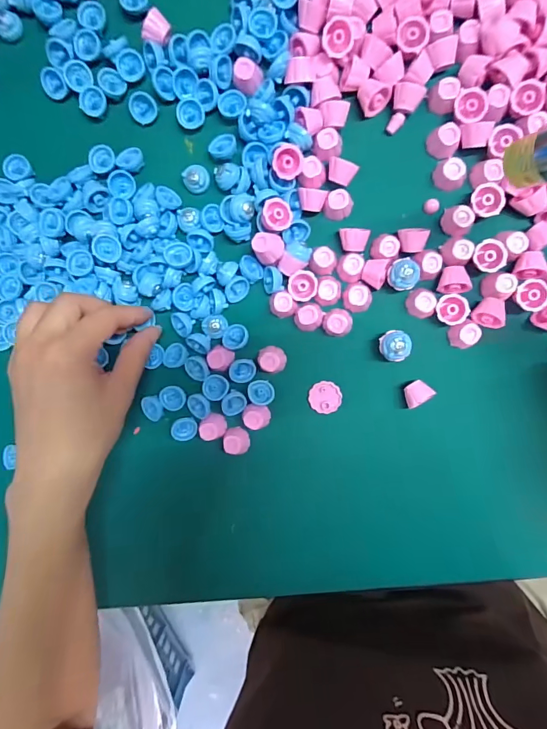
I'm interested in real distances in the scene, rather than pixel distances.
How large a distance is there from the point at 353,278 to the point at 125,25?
24.0cm

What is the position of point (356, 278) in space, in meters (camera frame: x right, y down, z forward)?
(0.058, -0.061, 0.277)

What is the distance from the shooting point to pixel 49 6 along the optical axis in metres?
0.276

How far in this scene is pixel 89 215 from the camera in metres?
0.287

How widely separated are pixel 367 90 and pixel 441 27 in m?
0.059

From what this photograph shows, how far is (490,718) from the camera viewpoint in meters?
0.206

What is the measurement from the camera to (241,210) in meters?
0.268

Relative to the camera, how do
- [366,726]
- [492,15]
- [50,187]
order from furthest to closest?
[50,187] > [492,15] > [366,726]

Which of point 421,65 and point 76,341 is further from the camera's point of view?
point 421,65

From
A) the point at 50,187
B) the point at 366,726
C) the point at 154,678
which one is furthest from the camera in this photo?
the point at 154,678

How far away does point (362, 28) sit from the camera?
0.252 m

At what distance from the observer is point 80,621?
0.862 ft

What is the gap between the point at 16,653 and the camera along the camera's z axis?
0.248 m

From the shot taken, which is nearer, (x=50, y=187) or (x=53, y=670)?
(x=53, y=670)

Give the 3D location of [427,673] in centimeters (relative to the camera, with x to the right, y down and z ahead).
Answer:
(9.0, 17.9, 23.2)

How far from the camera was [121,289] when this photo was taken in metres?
0.285

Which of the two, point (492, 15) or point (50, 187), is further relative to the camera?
point (50, 187)

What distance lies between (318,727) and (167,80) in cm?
40.3

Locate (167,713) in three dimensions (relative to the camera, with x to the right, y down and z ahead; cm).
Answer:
(-24.5, 80.5, 92.2)

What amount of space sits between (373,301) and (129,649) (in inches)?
37.04

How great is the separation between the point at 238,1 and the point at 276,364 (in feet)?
0.797

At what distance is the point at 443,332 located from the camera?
0.916ft

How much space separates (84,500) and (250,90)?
0.951 ft
